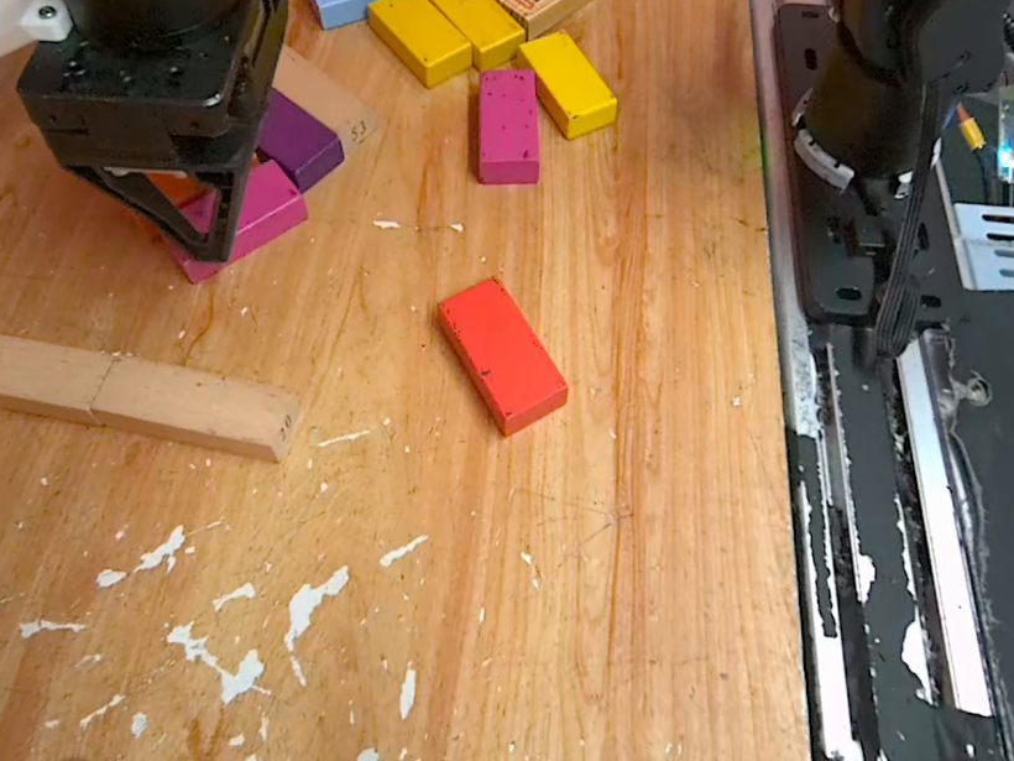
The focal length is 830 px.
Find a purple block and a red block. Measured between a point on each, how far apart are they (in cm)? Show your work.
Purple block: pixel (510, 89), depth ≈ 42.3 cm
Red block: pixel (501, 352), depth ≈ 34.4 cm
Offset in the image plane ≈ 12.2 cm
Depth offset = 42.3 − 34.4 = 7.9 cm
Straight-line distance = √(offset in the image plane² + depth offset²) = √(12.2² + 7.9²) = 14.5 cm
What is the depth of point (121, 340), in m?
0.360
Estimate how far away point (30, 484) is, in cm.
32.5
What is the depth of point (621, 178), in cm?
41.4
